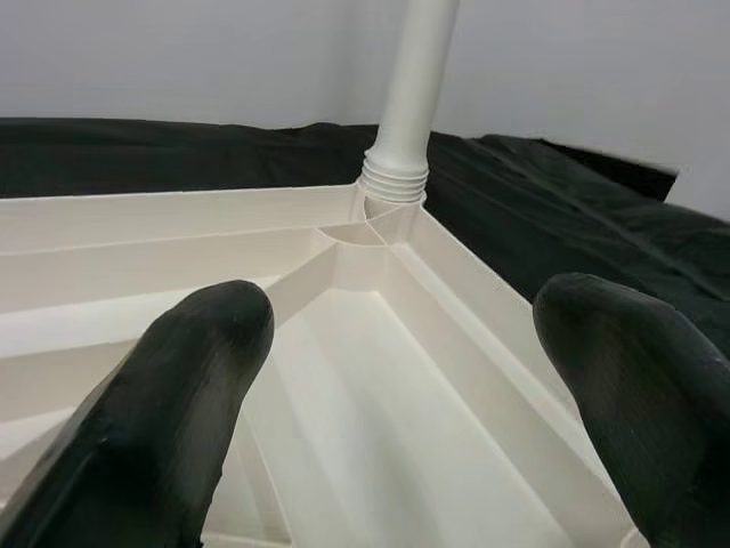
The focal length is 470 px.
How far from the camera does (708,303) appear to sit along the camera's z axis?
36.9 cm

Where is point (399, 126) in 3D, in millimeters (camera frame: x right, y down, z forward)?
(23, -100, 318)

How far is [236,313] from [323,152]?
0.423 meters

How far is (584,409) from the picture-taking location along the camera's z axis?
0.082 m

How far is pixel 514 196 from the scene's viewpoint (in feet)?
1.577

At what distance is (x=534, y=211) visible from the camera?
0.456 m

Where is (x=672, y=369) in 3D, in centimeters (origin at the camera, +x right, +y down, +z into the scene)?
(4.3, 1.4, 6.4)

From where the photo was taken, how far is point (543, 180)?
550 mm

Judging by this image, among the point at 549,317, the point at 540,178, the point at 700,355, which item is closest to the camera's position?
the point at 700,355

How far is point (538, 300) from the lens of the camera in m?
0.100

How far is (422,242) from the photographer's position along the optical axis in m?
0.308

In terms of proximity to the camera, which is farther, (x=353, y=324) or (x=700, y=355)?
(x=353, y=324)

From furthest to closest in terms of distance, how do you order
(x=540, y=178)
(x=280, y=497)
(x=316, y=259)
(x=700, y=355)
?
(x=540, y=178), (x=316, y=259), (x=280, y=497), (x=700, y=355)

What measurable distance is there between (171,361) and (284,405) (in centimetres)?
15.4

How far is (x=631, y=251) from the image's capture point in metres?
0.425

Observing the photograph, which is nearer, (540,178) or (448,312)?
(448,312)

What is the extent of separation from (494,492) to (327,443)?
0.077m

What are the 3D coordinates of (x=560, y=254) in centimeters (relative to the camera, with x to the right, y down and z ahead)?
(16.2, -1.5, 38.4)

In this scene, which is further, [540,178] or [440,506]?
[540,178]

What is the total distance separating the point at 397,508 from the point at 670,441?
147mm

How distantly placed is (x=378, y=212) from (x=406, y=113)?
70mm

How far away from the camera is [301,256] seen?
28.9cm
